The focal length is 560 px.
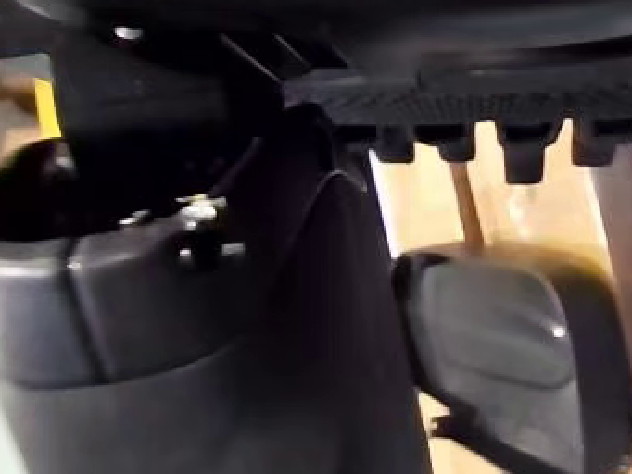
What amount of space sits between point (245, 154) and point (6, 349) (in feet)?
0.09

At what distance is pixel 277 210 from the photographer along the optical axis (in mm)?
64

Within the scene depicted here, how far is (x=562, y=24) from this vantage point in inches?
2.08

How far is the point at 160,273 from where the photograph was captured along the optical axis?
5.5 centimetres

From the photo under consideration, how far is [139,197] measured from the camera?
0.219 ft

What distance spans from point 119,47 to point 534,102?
5.1 cm

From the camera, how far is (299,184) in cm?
6.6

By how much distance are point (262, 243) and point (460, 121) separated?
0.121ft

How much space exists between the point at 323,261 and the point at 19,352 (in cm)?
3.0

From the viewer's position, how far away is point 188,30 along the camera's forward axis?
0.212ft

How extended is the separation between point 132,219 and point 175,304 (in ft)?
0.04

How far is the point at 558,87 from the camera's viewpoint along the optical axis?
0.07m

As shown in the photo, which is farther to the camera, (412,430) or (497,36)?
(412,430)

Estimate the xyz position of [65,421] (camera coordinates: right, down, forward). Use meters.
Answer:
(-0.023, 0.018, 0.060)

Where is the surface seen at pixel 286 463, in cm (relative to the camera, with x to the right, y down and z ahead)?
(-0.3, 2.5, 6.3)

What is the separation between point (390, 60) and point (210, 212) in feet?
0.08

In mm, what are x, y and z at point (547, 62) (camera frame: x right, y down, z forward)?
(26, -20, 60)

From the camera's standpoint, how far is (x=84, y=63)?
6.6cm

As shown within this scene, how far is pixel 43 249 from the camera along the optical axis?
2.22 inches
